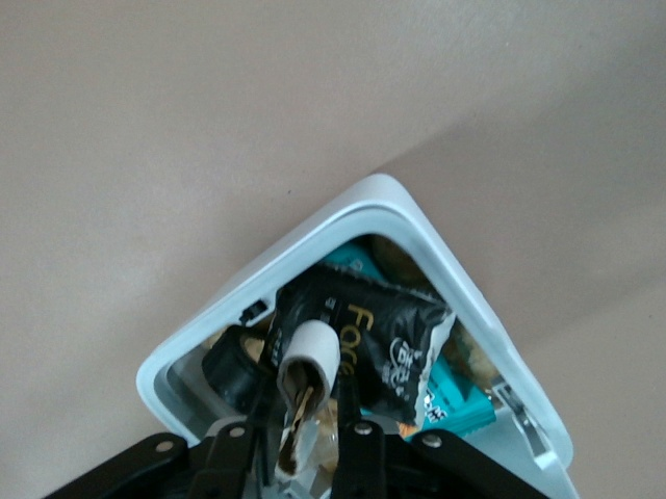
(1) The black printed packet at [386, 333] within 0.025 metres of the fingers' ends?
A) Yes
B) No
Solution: B
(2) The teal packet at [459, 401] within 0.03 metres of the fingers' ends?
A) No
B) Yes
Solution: A
